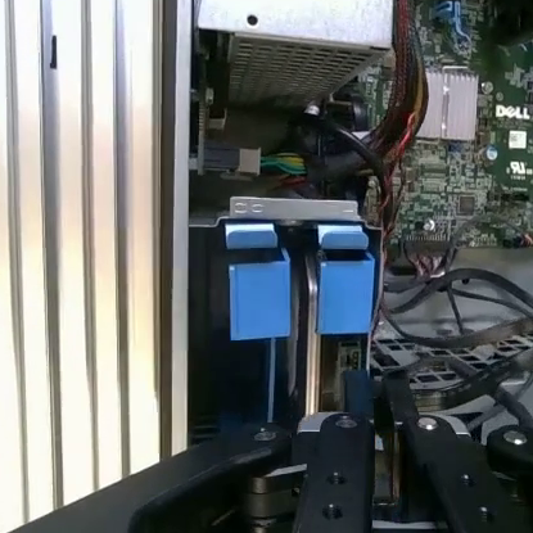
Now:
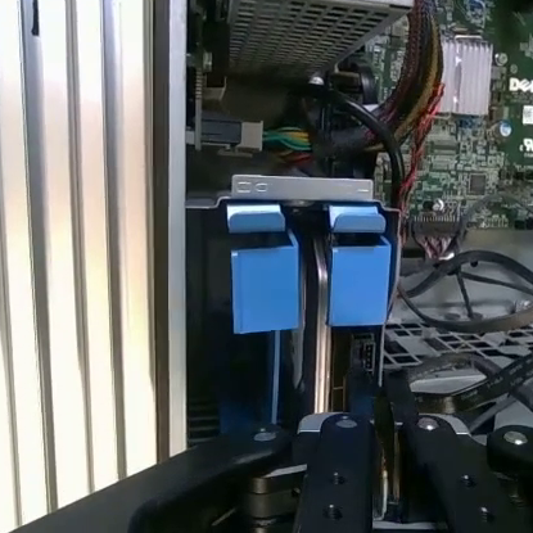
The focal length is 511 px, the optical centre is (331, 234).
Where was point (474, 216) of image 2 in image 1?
[464, 235]
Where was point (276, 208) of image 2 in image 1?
[270, 227]
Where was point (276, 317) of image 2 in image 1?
[269, 324]
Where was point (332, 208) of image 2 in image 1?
[320, 227]
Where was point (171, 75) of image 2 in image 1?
[177, 110]
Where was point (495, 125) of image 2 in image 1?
[482, 149]
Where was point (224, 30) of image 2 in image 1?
[225, 67]
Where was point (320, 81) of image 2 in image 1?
[316, 110]
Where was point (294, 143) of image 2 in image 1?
[290, 167]
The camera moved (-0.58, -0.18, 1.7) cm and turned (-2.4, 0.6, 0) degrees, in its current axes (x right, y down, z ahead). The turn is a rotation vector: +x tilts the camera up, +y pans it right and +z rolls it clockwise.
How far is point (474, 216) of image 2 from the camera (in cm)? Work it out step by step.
In image 1: (464, 235)
Lens distortion: small
With the camera's turn undone = (464, 235) rotated by (2.4, -0.6, 0) degrees = (458, 214)
Parallax in x = 458 - 474 = -16 px
Pixels from centre = 458 - 331 = 127 px
Depth = (focal length * move right - pixels from centre * move ahead) / parallax = (511 * (-0.58) - 127 * 1.7) / (-16) = (-296.38 - 215.9) / (-16) = -512.28 / (-16) = 32.0 cm
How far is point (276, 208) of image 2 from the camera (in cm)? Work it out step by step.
In image 1: (270, 227)
Lens distortion: small
With the camera's turn undone = (270, 227) rotated by (2.4, -0.6, 0) degrees = (264, 206)
Parallax in x = 264 - 276 = -12 px
Pixels from centre = 264 - 331 = -67 px
Depth = (focal length * move right - pixels from centre * move ahead) / parallax = (511 * (-0.58) - (-67) * 1.7) / (-12) = (-296.38 - (-113.9)) / (-12) = -182.48 / (-12) = 15.2 cm
